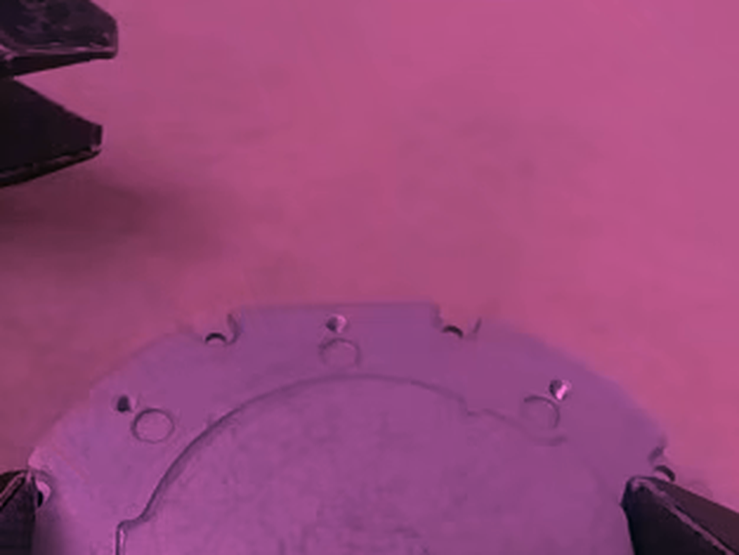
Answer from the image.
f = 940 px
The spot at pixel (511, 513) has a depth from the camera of 4 inches.
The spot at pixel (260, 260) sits 7 inches from the camera.
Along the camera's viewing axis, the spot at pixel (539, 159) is 8 inches out.
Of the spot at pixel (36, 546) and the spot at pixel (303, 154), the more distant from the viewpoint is the spot at pixel (303, 154).
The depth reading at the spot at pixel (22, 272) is 6 inches.
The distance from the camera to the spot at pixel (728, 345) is 7 inches.
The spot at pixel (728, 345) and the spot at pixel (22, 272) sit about 5 inches from each other.
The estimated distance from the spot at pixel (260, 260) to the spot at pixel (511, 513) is 3 inches.
